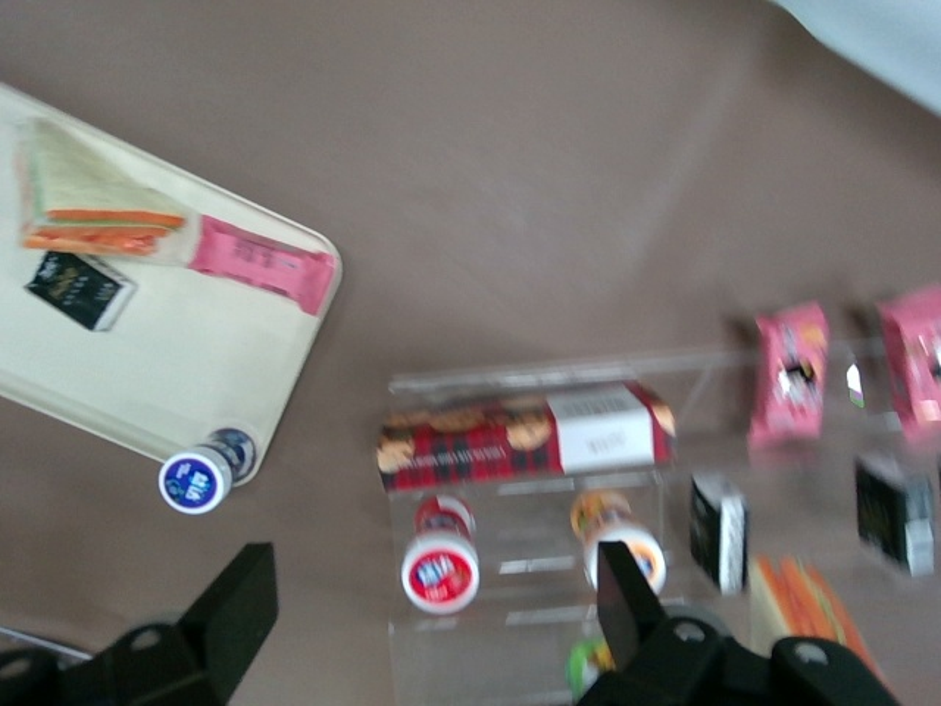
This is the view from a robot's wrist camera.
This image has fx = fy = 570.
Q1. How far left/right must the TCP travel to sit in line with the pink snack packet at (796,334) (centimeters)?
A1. 28.3 cm to the right.

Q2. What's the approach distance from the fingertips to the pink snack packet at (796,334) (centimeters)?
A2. 33.8 cm.

